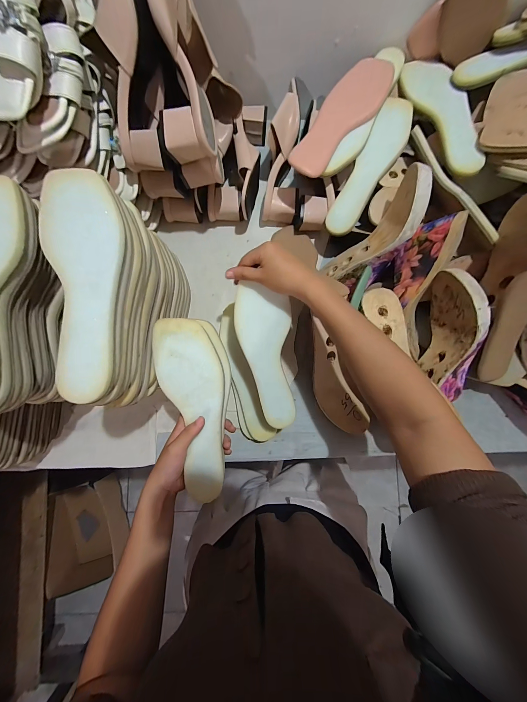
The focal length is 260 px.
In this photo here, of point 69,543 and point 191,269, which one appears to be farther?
point 69,543

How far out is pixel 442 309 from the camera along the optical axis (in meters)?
0.427

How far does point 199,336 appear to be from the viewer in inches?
13.67

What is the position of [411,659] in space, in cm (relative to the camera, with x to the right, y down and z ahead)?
(9.9, 20.6, 17.6)

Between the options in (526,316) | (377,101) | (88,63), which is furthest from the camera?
(377,101)

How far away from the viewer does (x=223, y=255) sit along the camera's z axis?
20.35 inches

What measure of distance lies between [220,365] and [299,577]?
238 mm

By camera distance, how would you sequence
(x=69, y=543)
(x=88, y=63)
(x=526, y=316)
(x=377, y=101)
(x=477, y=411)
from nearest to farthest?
1. (x=88, y=63)
2. (x=526, y=316)
3. (x=377, y=101)
4. (x=477, y=411)
5. (x=69, y=543)

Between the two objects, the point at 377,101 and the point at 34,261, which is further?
the point at 377,101

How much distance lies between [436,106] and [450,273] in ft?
0.950

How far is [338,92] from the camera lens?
0.431m

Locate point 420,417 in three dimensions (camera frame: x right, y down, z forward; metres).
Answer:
(0.157, 0.066, 0.262)

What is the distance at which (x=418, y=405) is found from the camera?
10.51 inches

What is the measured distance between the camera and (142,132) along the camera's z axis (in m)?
0.369

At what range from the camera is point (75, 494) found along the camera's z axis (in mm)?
1140

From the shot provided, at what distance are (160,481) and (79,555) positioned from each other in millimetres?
1236

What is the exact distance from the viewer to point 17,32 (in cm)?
25.2

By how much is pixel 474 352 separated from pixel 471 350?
17 mm

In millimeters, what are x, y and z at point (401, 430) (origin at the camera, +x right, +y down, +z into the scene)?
(141, 81, 269)

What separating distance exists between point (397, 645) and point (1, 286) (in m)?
0.460

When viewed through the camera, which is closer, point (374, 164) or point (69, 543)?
point (374, 164)

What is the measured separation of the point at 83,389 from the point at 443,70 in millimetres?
707

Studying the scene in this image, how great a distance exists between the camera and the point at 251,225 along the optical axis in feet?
1.709
